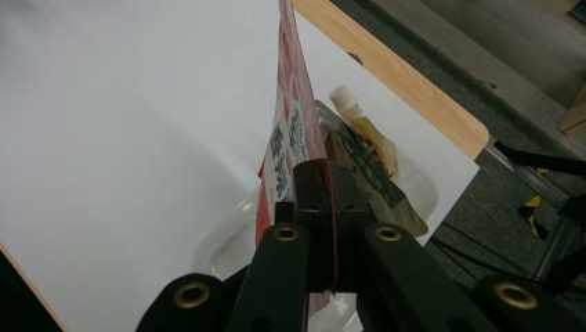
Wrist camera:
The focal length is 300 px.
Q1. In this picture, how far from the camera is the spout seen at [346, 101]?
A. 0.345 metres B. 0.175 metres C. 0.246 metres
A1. C

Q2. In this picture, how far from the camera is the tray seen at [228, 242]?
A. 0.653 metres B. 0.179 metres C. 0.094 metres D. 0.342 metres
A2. D

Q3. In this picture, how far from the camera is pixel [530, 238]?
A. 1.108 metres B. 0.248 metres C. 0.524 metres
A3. A

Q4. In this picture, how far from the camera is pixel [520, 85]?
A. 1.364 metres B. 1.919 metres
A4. A

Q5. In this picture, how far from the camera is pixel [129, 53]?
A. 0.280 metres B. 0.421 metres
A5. B

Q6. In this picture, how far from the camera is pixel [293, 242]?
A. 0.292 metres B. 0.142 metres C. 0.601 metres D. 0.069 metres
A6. D

